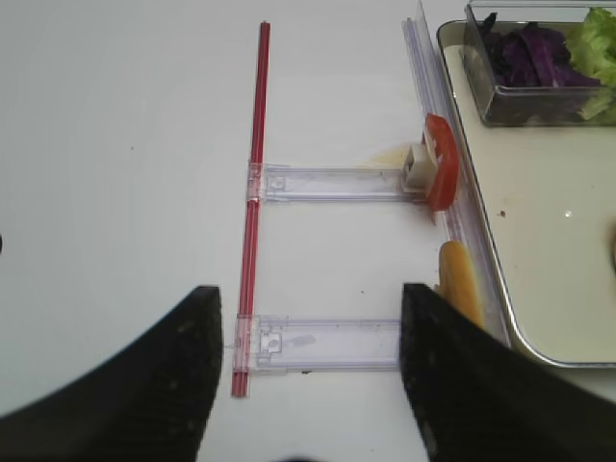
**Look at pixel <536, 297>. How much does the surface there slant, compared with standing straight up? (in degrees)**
89°.

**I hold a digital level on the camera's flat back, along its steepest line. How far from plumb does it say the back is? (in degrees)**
59°.

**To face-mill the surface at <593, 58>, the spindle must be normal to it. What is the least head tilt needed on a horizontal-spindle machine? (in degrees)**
86°.

